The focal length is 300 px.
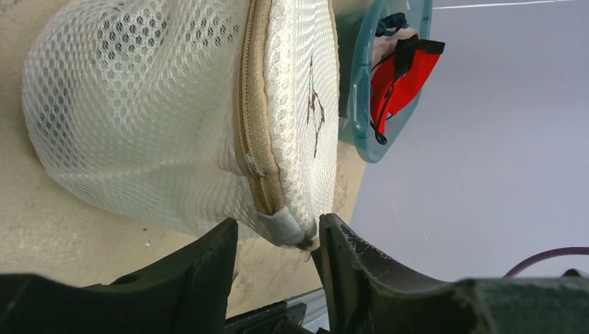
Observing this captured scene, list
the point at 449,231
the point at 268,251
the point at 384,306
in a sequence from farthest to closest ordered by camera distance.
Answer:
the point at 449,231 > the point at 268,251 > the point at 384,306

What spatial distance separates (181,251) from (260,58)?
0.071 meters

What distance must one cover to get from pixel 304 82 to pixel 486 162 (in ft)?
2.127

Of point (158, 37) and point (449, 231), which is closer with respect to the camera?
point (158, 37)

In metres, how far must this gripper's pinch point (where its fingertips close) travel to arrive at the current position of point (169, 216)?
0.072

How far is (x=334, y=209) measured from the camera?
604mm

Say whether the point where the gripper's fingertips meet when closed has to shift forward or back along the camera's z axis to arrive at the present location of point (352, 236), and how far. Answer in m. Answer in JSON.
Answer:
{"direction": "back", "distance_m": 0.035}

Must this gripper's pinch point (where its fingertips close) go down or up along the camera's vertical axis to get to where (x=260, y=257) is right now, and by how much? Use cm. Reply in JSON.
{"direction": "down", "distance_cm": 9.5}

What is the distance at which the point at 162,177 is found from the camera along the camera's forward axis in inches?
6.08

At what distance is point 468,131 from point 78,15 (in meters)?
0.718

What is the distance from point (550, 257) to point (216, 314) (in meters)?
0.690

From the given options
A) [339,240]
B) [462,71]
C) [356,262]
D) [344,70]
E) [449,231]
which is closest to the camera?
[356,262]

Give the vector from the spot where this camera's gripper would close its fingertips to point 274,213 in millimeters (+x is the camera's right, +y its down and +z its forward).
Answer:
(-2, -7, -26)

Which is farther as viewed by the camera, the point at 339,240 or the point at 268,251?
the point at 268,251

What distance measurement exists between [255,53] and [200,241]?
6.9 cm

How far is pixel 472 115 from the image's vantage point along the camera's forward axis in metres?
0.671

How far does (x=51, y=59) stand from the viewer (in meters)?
0.138

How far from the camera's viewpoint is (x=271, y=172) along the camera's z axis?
0.111m

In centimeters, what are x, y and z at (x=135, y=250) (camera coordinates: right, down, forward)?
(-13.5, 6.6, 24.3)

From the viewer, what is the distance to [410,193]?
695mm

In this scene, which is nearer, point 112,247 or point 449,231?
point 112,247

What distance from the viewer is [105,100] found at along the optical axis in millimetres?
137

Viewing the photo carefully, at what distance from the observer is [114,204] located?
0.601 ft

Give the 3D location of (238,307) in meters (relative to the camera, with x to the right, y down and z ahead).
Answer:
(-0.079, 0.180, 0.390)

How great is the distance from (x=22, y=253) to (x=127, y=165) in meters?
0.099

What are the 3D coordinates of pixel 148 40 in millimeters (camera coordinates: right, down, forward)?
(-66, -57, 130)

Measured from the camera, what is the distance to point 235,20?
114 millimetres
